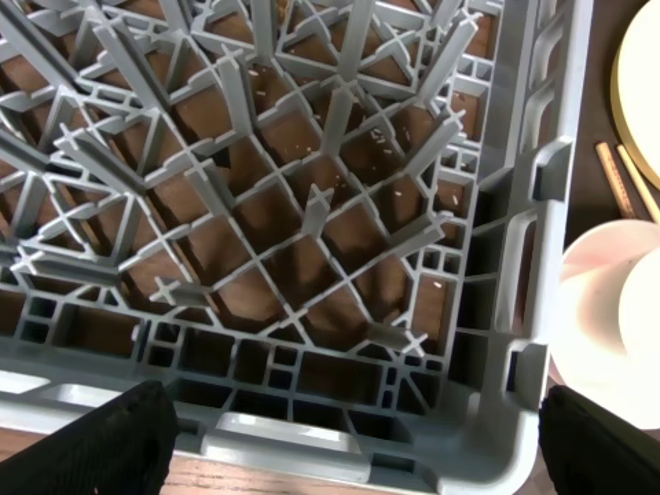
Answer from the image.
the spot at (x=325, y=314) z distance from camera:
27.5 cm
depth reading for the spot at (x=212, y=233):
27.7 cm
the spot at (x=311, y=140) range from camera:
29.0 cm
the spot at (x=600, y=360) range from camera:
24.1 cm
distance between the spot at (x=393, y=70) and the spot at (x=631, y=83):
18.2 cm
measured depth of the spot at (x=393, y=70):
29.8 cm
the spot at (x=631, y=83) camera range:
31.6 cm
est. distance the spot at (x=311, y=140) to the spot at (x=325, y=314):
11.1 cm
